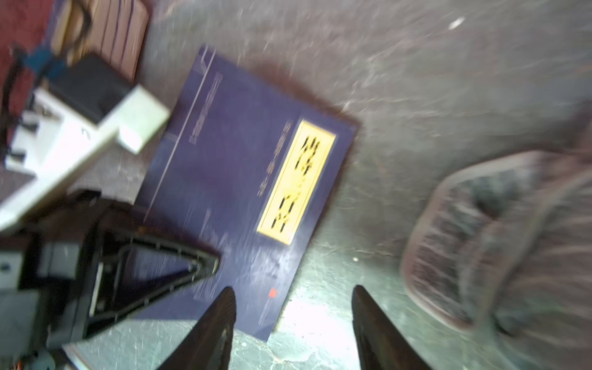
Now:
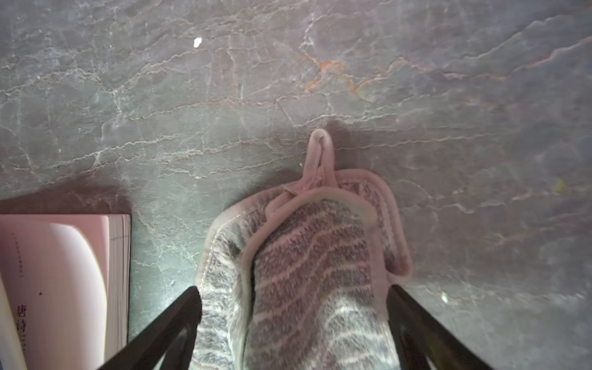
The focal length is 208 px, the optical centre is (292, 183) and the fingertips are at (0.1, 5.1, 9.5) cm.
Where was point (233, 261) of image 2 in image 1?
[479, 210]
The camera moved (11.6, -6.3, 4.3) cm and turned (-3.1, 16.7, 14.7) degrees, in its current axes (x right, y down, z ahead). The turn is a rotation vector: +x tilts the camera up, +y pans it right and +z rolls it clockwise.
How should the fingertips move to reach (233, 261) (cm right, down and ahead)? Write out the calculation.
Same point in image 1: (479, 210)
Lens distortion: small
Corrected for the turn = (479, 210) rotated by (3.1, -16.7, -14.7) degrees = (390, 162)
Parallax in x = 390 − 233 = 157 px
Pixels from centre = 390 − 292 = 98 px
Depth = (focal length × move right − pixels from centre × move ahead) / parallax = (208 × 11.6 − 98 × 4.3) / 157 = (2412.8 − 421.4) / 157 = 1991.4 / 157 = 12.7 cm
Right of the camera ≈ -3.6 cm
Down from the camera ≈ 4.5 cm
From the fingertips = (right, down, depth) − fingertips = (-3.6, 4.5, 12.7) − (0.1, 5.1, 9.5) = (-3.7, -0.6, 3.2) cm
Would the fingertips close on that exact spot? no
